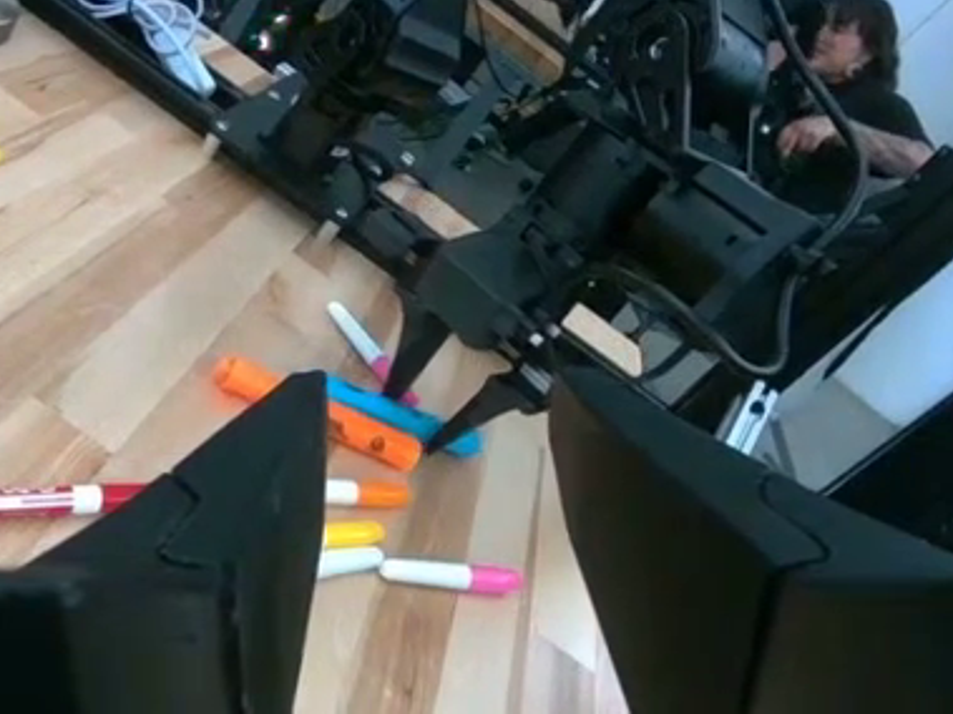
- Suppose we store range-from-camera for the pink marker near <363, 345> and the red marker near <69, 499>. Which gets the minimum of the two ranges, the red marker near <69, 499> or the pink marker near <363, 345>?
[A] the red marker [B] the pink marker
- A
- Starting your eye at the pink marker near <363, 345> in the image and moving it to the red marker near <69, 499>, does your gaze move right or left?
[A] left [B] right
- A
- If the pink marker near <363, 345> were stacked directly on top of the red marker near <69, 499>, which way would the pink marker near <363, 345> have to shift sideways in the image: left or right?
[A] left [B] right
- A
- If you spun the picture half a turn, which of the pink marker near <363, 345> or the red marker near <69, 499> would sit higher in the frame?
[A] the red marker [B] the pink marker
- A
